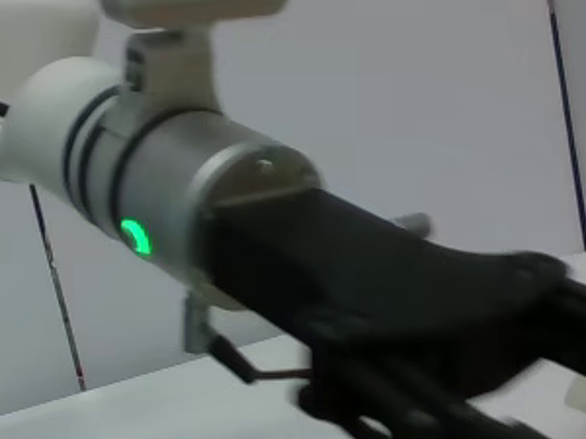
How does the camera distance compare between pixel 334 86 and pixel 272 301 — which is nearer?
pixel 272 301

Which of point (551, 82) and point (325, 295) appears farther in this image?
point (551, 82)

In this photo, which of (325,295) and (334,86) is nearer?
(325,295)

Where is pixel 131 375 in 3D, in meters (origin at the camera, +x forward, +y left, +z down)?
(0.873, 0.120, 0.117)

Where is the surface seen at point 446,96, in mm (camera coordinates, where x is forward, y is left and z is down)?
(907, -113, -91)

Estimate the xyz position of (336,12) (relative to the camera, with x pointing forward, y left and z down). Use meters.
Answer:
(0.875, -0.031, -0.149)

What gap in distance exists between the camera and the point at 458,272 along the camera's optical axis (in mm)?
331

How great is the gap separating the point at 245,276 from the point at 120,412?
450 mm

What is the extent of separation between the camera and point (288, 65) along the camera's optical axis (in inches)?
34.32

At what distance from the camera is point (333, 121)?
34.93 inches

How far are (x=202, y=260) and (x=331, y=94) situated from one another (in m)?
0.529

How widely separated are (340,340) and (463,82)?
24.86 inches

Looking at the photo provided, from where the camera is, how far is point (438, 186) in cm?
91.6

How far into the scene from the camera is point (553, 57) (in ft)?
3.026

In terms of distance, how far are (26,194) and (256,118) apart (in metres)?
0.177

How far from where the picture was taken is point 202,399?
77.0cm

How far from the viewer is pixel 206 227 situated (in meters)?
0.364

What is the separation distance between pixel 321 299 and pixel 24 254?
21.72 inches

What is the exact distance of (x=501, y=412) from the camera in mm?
645

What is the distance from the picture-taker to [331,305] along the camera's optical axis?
1.042ft

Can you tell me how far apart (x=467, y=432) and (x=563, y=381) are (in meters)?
0.411
